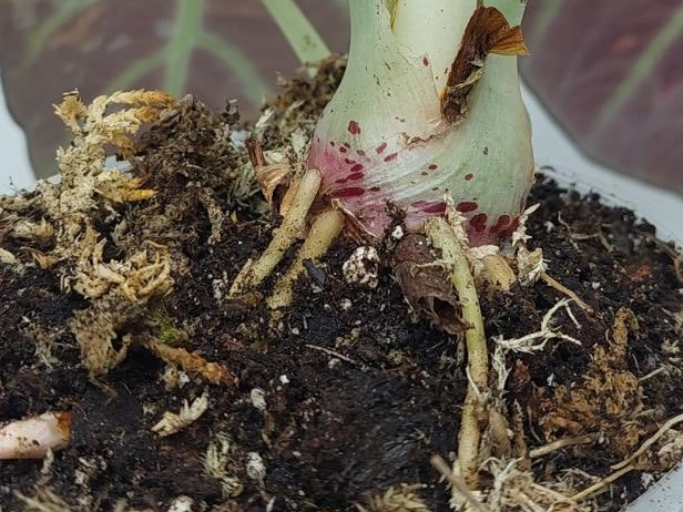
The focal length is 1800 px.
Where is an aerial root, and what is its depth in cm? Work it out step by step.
Location: (472, 342)
Endpoints: (444, 218), (476, 484)
Apparent size = √((476 − 444)² + (484 − 218)²) = 268 px
Physical size ≈ 3.3 cm
Depth = focal length × physical size / apparent size = 1800 × 3.3 / 268 = 22.2 cm
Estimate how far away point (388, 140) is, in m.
0.239
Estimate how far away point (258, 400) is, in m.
0.221
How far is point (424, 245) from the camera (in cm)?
23.5
